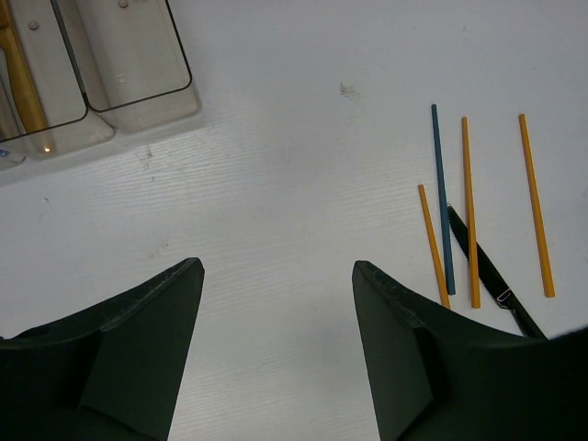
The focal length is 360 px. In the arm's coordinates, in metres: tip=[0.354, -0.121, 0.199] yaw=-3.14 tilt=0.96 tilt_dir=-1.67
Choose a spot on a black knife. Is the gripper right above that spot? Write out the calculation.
Black knife: at (491, 277)
Going straight down, the gripper lands at: (256, 258)
Offset right in the image ≈ 0.231 m
Offset up in the image ≈ -0.018 m
Image right, in the arm's axes = (cos(yaw), sin(yaw)) = (cos(-3.14), sin(-3.14)) = (-1.000, -0.002)
Image up, in the arm's axes = (-sin(yaw), cos(yaw)) = (0.002, -1.000)
Move = offset right × image right + offset up × image up = 0.231 × (-1.000, -0.002) + (-0.018) × (0.002, -1.000) = (-0.231, 0.018) m
Target = tip + move = (0.354, -0.121) + (-0.231, 0.018) = (0.123, -0.103) m
Length of the move = √((-0.231)² + 0.018²) = 0.232 m
Lined up (within 0.02 m)? 0.232 ≥ 0.02, so no
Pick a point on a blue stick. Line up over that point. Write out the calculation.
Blue stick: at (446, 236)
Going straight down, the gripper lands at: (256, 258)
Offset right in the image ≈ 0.182 m
Offset up in the image ≈ 0.022 m
Image right, in the arm's axes = (cos(yaw), sin(yaw)) = (cos(-3.14), sin(-3.14)) = (-1.000, -0.002)
Image up, in the arm's axes = (-sin(yaw), cos(yaw)) = (0.002, -1.000)
Move = offset right × image right + offset up × image up = 0.182 × (-1.000, -0.002) + 0.022 × (0.002, -1.000) = (-0.182, -0.022) m
Target = tip + move = (0.354, -0.121) + (-0.182, -0.022) = (0.172, -0.143) m
Length of the move = √((-0.182)² + (-0.022)²) = 0.183 m
Lined up already (within 0.02 m)? 0.183 ≥ 0.02, so no
